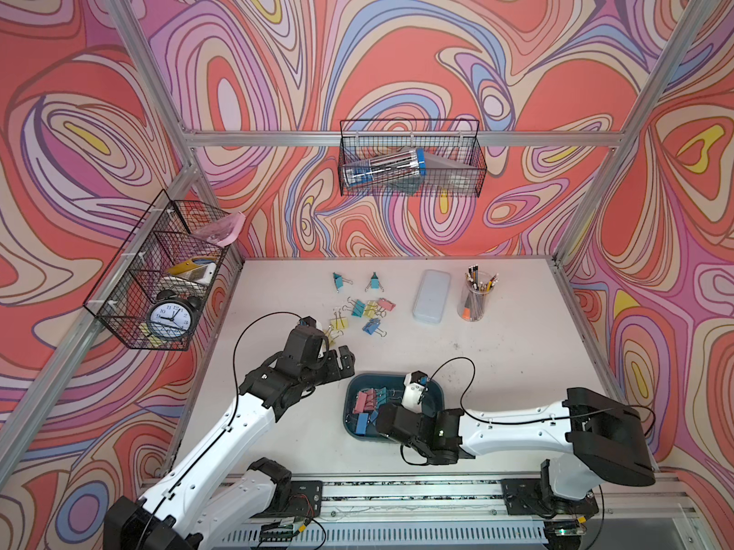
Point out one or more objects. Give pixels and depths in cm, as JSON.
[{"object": "pink binder clip", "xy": [388, 306], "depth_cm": 107.9}, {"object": "black alarm clock", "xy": [170, 318], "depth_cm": 68.6}, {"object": "clear pen cup", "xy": [477, 287], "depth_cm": 93.2}, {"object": "pink item in basket", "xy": [222, 231], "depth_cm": 78.6}, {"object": "yellow white box in basket", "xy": [202, 271], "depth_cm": 75.3}]
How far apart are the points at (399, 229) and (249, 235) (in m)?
0.528
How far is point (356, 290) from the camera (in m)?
1.118
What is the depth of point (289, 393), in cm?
54.3
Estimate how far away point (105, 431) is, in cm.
67.4
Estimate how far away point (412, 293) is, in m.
1.113
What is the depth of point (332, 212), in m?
1.119
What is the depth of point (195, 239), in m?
0.774
